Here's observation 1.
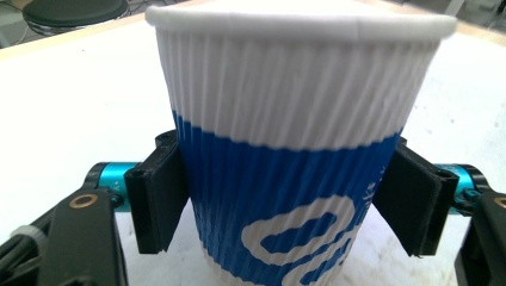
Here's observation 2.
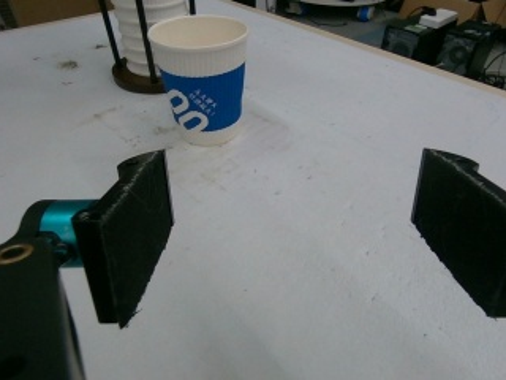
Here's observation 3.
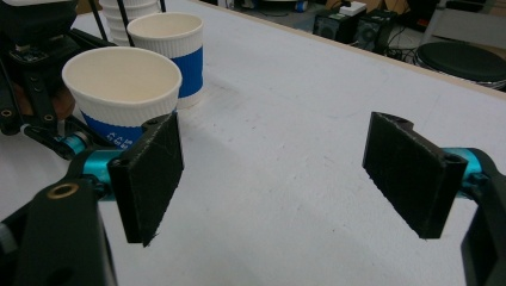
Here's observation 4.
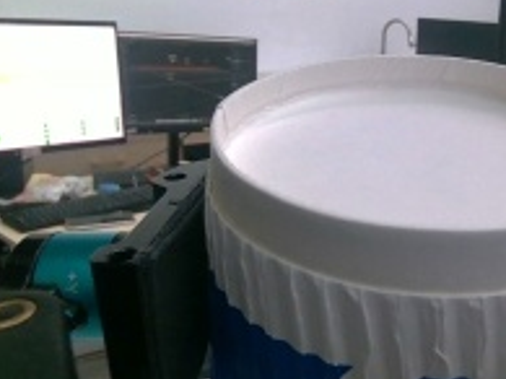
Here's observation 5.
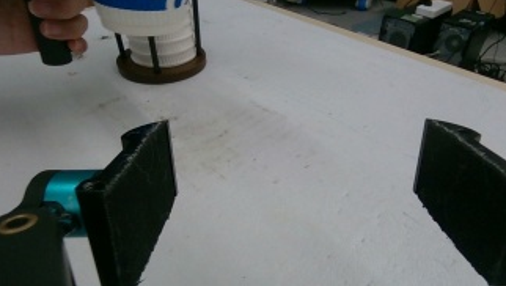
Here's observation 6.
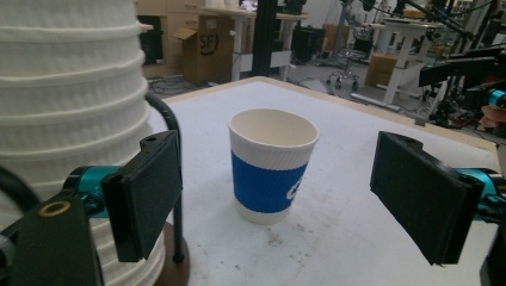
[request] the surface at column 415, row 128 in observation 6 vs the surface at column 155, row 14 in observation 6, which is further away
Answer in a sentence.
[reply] From the camera's viewpoint, the farther of the surface at column 415, row 128 in observation 6 and the surface at column 155, row 14 in observation 6 is the surface at column 155, row 14 in observation 6.
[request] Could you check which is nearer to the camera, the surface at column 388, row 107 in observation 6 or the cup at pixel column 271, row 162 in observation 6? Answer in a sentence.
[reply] Measured from the camera, the closer of the surface at column 388, row 107 in observation 6 and the cup at pixel column 271, row 162 in observation 6 is the cup at pixel column 271, row 162 in observation 6.
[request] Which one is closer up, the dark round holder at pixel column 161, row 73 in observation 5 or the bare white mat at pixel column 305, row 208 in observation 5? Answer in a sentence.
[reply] Between the bare white mat at pixel column 305, row 208 in observation 5 and the dark round holder at pixel column 161, row 73 in observation 5, the nearer to the camera turns out to be the bare white mat.
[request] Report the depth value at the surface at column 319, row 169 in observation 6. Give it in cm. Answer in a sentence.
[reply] The image puts the surface at column 319, row 169 in observation 6 at a depth of 34.1cm.
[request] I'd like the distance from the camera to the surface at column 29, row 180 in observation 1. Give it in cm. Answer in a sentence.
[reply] The range from the camera to the surface at column 29, row 180 in observation 1 is 14.2cm.
